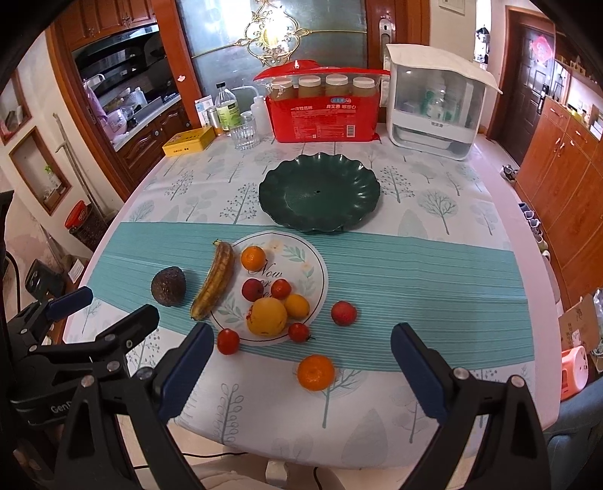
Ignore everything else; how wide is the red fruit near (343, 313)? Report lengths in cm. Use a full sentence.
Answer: To grasp the red fruit near (343, 313), the gripper must open about 3.6 cm.
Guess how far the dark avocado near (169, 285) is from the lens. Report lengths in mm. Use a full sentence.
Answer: The dark avocado near (169, 285) is at a depth of 318 mm.
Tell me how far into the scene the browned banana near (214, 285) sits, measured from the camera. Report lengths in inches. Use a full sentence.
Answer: From the lens, the browned banana near (214, 285) is about 13.0 in away.
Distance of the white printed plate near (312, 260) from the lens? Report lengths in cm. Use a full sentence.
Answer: Seen from the camera, the white printed plate near (312, 260) lies at a depth of 37.4 cm.
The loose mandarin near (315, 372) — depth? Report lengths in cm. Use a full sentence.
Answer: Measured from the camera, the loose mandarin near (315, 372) is 24.6 cm away.
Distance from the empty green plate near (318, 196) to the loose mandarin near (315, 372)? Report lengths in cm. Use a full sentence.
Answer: The loose mandarin near (315, 372) and the empty green plate near (318, 196) are 32.6 cm apart.
